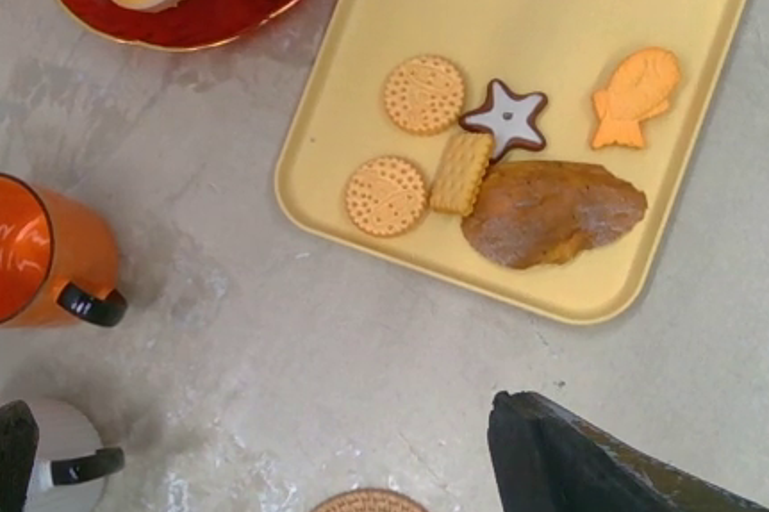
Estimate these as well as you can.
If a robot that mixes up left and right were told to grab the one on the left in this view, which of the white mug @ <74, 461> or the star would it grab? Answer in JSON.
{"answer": "the star"}
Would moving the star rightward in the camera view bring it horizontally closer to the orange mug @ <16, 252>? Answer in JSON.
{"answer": "no"}
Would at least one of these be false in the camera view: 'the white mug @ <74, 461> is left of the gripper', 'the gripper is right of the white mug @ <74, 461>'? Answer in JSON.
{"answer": "no"}
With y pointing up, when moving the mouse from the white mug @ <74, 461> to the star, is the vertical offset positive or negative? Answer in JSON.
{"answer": "positive"}
